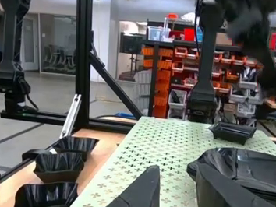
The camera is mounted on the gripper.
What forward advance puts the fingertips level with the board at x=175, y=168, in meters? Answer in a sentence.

Counting only the direction the gripper points, the board at x=175, y=168 is ahead of the jaw tips by 0.138 meters.

